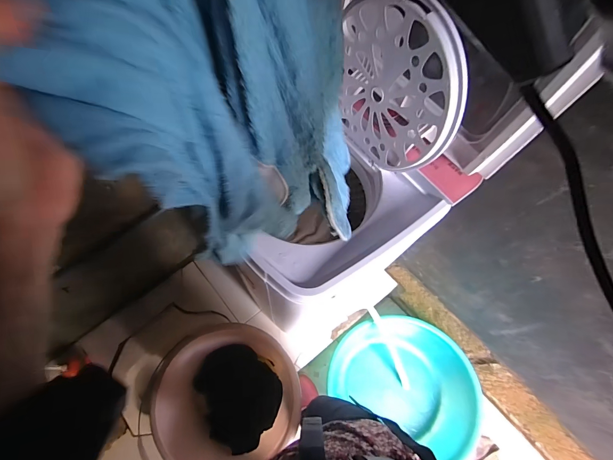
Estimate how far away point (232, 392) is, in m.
0.904
